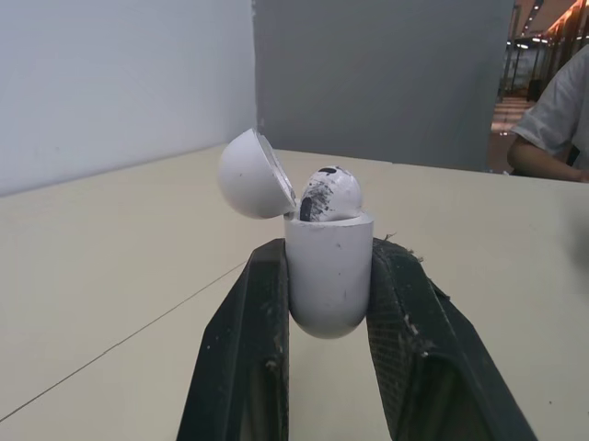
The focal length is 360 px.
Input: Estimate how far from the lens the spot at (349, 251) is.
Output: The camera is 2.9 inches from the spot at (349, 251).
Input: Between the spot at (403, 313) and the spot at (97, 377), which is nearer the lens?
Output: The spot at (403, 313) is in front.
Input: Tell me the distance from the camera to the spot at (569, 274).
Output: The camera is 11.4 inches from the spot at (569, 274).
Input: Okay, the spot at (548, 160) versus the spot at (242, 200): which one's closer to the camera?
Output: Pretty sure it's the spot at (242, 200).
